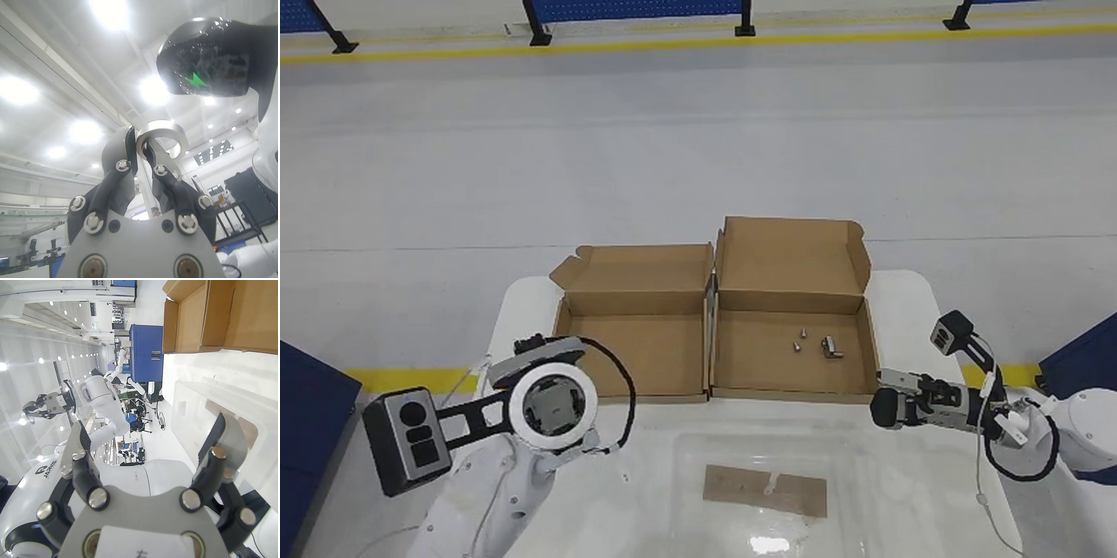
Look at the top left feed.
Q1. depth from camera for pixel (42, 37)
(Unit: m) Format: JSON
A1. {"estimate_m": 3.332}

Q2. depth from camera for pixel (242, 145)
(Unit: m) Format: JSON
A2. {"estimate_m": 6.475}

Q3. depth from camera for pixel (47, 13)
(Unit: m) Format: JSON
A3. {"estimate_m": 2.967}

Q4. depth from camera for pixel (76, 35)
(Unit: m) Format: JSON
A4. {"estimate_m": 3.484}

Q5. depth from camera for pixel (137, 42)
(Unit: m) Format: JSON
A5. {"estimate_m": 3.799}

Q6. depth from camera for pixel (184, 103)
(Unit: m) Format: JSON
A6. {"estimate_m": 5.741}

